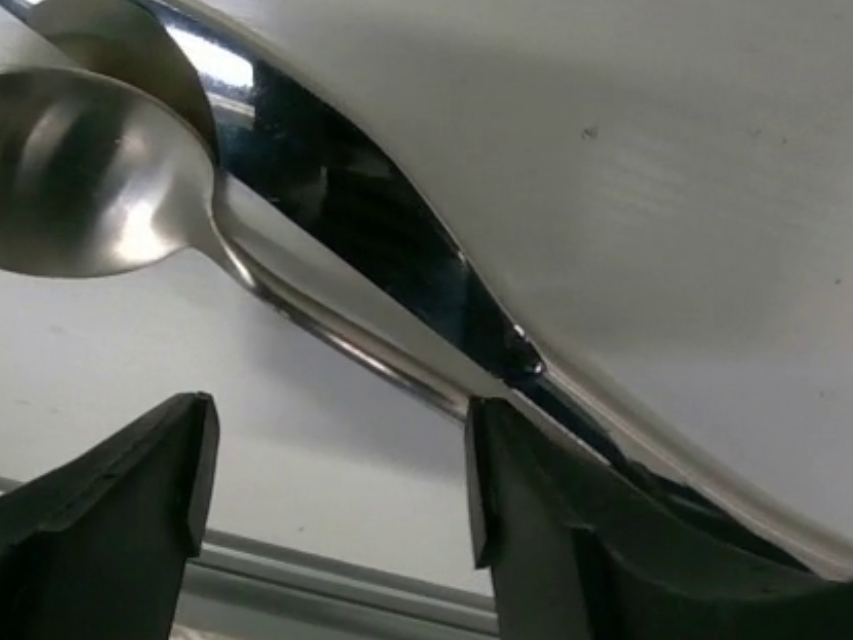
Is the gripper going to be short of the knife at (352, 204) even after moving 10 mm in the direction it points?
yep
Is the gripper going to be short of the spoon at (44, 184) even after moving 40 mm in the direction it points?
nope
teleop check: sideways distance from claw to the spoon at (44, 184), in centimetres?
left 4.9 cm
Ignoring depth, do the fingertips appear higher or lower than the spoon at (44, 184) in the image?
lower
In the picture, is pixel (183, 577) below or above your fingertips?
below
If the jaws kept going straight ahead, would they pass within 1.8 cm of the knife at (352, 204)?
nope
